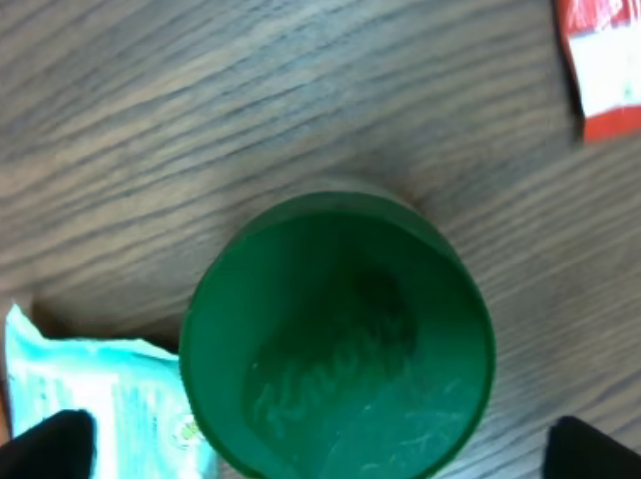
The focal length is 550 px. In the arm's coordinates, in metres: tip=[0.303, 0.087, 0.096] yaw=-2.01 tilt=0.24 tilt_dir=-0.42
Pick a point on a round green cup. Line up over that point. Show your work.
Round green cup: pixel (337, 335)
Spot straight below the gripper: (323, 399)
Offset right in the picture ≈ 0.003 m
Offset up in the picture ≈ 0.014 m
Picture right, in the arm's axes = (cos(yaw), sin(yaw)) = (cos(-2.01), sin(-2.01)) = (-0.425, -0.905)
Picture up, in the arm's axes = (-sin(yaw), cos(yaw)) = (0.905, -0.425)
Move = offset right × picture right + offset up × picture up = 0.003 × (-0.425, -0.905) + 0.014 × (0.905, -0.425) = (0.011, -0.009) m
New position = tip + move = (0.303, 0.087) + (0.011, -0.009) = (0.314, 0.078) m
Distance to move = √(0.011² + (-0.009)²) = 0.014 m
Lined up before the move (within 0.02 m)? 0.014 < 0.02, so yes
